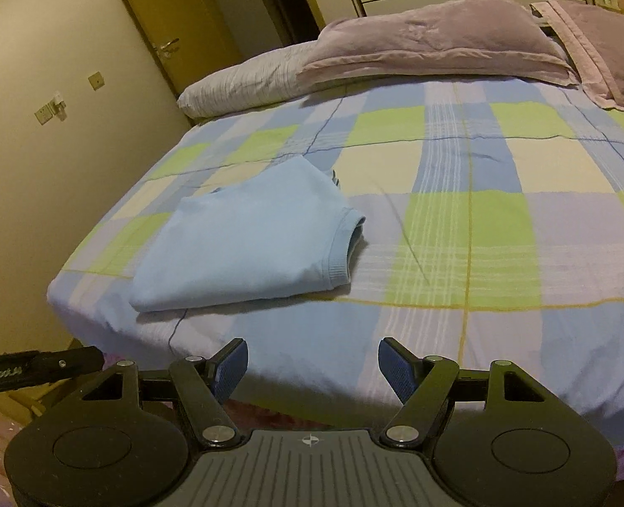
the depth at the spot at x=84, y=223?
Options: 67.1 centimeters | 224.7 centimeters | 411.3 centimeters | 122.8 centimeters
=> 122.8 centimeters
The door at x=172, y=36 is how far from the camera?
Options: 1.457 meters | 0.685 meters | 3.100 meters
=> 1.457 meters
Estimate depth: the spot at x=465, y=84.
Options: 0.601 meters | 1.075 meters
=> 0.601 meters
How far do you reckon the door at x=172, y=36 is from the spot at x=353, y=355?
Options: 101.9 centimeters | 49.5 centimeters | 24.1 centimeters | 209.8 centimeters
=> 209.8 centimeters
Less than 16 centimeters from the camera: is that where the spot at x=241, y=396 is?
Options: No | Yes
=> No
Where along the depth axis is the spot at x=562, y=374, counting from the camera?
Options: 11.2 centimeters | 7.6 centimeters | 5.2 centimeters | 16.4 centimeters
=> 16.4 centimeters
